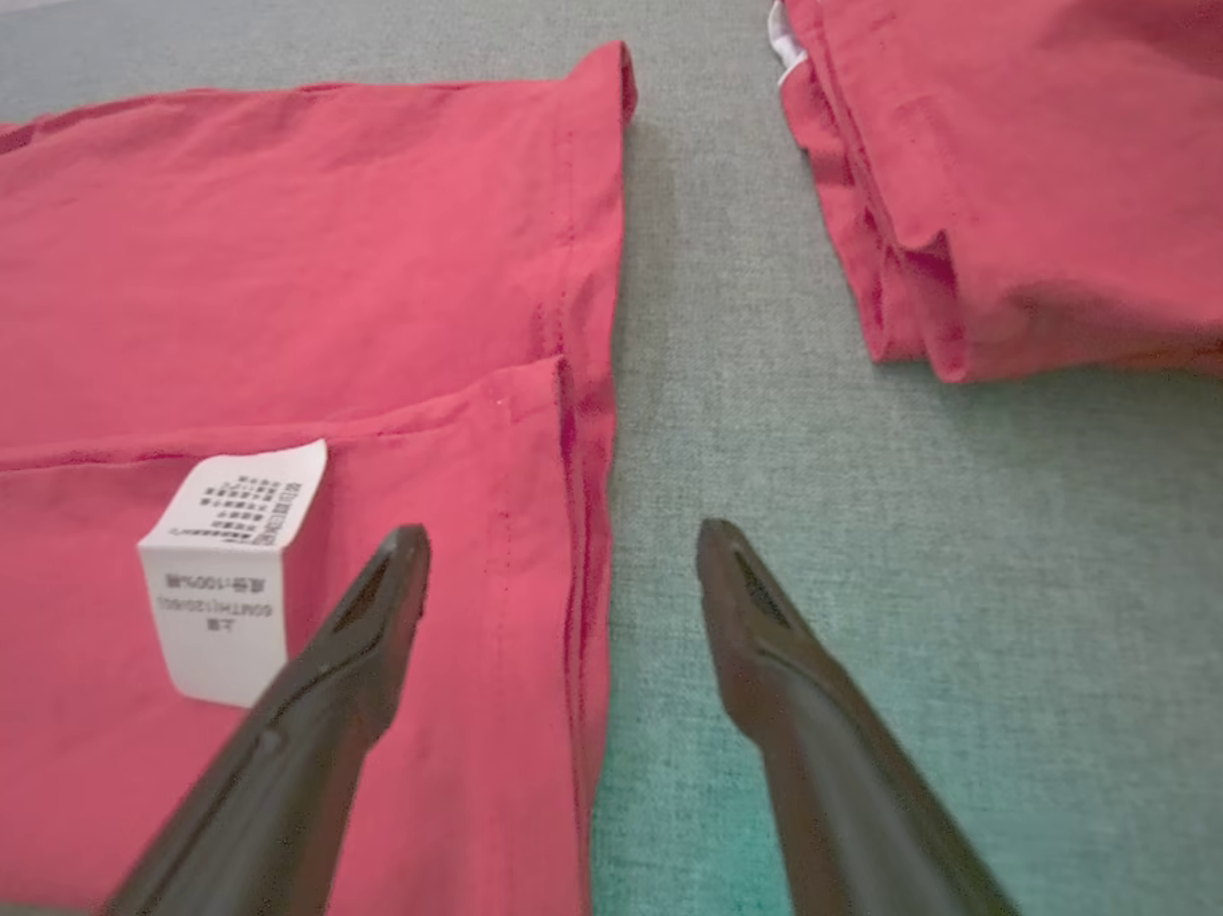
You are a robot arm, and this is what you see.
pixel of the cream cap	not in view
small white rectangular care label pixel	(231, 564)
